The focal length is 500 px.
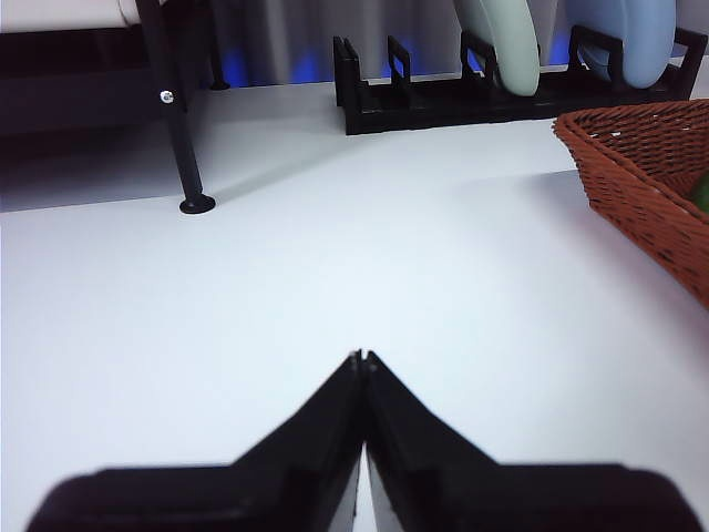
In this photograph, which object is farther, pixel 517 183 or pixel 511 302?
pixel 517 183

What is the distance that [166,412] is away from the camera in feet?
0.821

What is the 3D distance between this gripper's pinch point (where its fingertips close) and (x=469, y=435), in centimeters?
12.4

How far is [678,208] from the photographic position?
0.272 m

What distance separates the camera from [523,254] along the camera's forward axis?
13.92 inches

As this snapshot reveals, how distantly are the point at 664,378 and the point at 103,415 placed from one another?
28.2 cm

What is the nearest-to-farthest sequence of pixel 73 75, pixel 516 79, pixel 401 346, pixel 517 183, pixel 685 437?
pixel 685 437, pixel 401 346, pixel 73 75, pixel 517 183, pixel 516 79

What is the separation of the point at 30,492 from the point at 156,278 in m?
0.153

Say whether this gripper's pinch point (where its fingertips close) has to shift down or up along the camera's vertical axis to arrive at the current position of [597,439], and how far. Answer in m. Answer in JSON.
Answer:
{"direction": "down", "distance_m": 0.052}

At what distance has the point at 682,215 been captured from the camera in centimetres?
26.9

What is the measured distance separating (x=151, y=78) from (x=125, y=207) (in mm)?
121

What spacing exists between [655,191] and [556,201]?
12.8 centimetres

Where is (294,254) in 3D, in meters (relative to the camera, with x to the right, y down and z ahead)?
(-0.050, -0.009, 0.362)

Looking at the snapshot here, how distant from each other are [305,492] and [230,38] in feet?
2.438

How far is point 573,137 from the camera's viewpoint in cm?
35.8

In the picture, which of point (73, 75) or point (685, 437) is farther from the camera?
point (73, 75)

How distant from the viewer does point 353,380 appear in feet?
0.363

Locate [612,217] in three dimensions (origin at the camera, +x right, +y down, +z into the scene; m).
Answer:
(0.184, -0.036, 0.373)

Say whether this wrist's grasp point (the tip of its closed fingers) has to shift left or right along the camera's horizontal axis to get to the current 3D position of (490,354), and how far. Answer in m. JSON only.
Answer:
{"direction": "right", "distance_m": 0.070}

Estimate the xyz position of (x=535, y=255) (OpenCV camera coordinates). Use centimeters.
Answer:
(12.1, -0.8, 35.2)

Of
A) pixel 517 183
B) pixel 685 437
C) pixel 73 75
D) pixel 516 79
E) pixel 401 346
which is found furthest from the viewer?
pixel 516 79

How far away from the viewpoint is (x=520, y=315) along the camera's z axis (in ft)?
0.989

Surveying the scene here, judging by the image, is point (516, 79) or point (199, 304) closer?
point (199, 304)

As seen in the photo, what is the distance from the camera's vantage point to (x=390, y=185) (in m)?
0.450

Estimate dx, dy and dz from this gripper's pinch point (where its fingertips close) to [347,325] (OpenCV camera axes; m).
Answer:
(-0.009, 0.008, 0.166)

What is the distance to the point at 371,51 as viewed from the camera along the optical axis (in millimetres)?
733

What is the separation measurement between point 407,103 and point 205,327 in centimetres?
38.0
